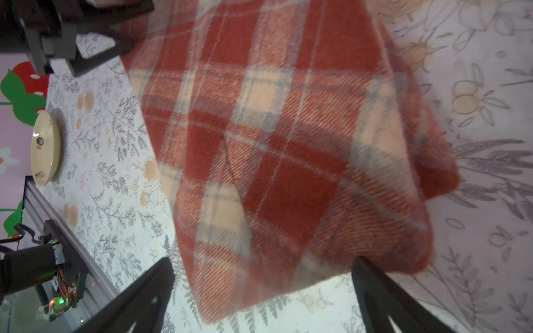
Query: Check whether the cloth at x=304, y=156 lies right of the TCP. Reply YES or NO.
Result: YES
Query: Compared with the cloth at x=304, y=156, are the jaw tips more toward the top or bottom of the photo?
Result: bottom
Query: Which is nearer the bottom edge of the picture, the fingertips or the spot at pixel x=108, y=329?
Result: the spot at pixel x=108, y=329
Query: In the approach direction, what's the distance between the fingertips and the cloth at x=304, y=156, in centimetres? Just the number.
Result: 4
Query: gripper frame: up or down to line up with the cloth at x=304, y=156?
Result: up
